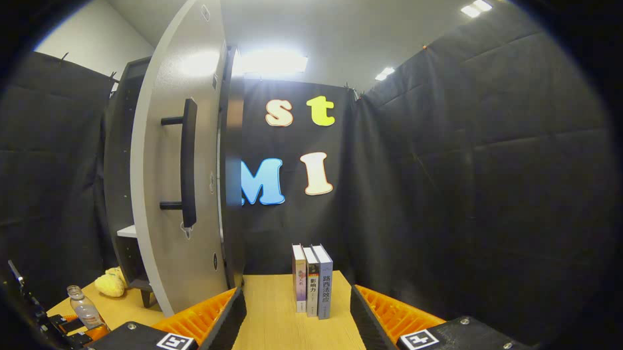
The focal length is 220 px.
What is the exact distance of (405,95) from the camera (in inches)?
36.82

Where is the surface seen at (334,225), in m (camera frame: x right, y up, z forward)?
(0.134, -0.330, 1.191)

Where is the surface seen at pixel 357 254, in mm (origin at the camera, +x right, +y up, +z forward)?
(265, -500, 1091)

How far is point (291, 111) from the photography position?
1.330 metres

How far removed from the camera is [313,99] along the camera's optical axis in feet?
4.602

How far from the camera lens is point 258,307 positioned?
60.8cm

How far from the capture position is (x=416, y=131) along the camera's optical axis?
870mm

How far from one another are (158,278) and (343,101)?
5.106 feet

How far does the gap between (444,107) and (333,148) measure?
2.487 ft

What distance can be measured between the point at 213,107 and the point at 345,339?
2.555 feet

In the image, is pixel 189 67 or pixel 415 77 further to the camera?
pixel 415 77

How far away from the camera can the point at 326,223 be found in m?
1.185

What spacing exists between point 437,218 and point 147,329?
0.882 m

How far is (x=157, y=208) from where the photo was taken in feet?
0.524

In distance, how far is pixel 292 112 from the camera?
133.2cm

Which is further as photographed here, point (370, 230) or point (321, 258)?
point (370, 230)

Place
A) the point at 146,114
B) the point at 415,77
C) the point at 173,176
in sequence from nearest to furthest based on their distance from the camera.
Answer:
the point at 146,114
the point at 173,176
the point at 415,77
